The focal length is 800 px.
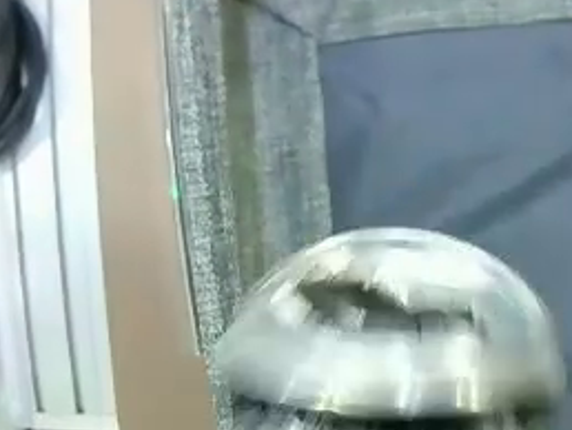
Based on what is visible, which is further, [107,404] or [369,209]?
[107,404]

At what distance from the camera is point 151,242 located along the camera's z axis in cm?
34.0

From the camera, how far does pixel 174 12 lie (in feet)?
0.806

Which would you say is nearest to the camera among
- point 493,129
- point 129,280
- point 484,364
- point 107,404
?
point 484,364

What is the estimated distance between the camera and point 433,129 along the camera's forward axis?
0.305 metres

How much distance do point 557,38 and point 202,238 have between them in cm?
15.5

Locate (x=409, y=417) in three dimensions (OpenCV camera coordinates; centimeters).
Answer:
(1.9, 3.2, 12.1)

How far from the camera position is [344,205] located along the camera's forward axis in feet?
1.032

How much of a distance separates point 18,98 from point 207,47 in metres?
0.272

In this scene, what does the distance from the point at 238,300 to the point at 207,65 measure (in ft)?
0.252

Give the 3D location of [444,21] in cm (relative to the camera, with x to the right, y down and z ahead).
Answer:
(6.0, -7.5, 29.7)

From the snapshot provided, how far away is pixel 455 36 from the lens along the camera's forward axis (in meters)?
0.299

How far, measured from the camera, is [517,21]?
0.292m

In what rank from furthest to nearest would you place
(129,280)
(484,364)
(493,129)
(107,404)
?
(107,404) → (129,280) → (493,129) → (484,364)

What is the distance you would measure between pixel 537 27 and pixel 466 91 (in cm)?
3.7

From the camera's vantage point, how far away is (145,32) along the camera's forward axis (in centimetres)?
33.2

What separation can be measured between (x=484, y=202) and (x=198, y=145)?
4.67 inches

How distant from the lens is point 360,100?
310 mm

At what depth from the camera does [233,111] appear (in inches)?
11.70

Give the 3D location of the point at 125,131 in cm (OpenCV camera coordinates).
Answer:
(-6.9, -3.5, 33.9)

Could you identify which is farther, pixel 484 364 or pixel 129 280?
pixel 129 280

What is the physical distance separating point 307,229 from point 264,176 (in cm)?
2.7
